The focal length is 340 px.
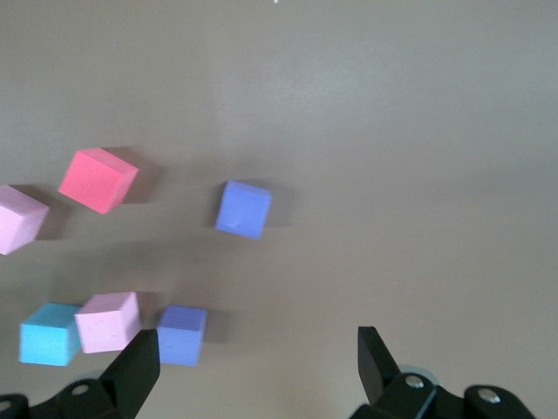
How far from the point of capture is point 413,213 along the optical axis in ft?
1.730

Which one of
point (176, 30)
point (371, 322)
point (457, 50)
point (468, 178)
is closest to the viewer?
point (176, 30)

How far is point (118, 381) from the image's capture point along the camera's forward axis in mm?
113

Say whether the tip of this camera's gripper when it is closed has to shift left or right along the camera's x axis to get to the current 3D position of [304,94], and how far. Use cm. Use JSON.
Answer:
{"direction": "right", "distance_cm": 4.4}

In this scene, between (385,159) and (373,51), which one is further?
(385,159)

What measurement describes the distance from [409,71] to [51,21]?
48.1 centimetres

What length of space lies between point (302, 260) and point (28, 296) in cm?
42.5

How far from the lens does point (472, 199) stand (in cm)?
52.9

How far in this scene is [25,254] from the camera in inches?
19.51

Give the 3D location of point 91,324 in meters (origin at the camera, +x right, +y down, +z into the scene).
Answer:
(-0.265, 0.158, 0.467)

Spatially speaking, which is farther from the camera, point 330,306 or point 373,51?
point 330,306

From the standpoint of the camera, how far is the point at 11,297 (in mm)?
509

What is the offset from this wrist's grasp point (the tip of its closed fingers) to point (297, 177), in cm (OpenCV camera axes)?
(3.5, -10.9, 33.7)

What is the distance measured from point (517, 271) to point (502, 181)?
16.4cm

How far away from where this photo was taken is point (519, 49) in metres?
0.481

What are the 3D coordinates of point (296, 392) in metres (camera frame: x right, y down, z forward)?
(0.026, 0.318, 0.588)

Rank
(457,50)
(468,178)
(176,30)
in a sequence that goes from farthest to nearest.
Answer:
(468,178)
(457,50)
(176,30)

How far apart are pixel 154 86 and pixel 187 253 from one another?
24.3 centimetres

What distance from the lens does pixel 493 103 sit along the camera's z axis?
49.6 centimetres

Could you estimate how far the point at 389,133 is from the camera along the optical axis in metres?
0.495

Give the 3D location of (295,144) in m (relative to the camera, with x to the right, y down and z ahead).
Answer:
(0.020, -0.096, 0.489)

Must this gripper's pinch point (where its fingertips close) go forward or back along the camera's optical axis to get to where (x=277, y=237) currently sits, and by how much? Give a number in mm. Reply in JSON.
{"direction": "forward", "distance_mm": 356}

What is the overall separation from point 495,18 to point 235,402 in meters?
0.722

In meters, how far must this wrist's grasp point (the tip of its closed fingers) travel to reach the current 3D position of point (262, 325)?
0.409

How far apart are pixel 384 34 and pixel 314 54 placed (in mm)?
101

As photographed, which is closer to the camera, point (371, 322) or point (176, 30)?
point (176, 30)

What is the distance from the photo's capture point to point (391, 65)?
473mm
